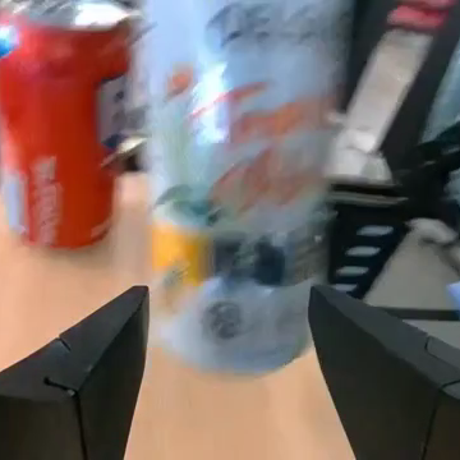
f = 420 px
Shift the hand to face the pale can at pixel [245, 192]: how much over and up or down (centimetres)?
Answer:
0.3 right and 2.8 up
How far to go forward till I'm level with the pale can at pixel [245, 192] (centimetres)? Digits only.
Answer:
1.0
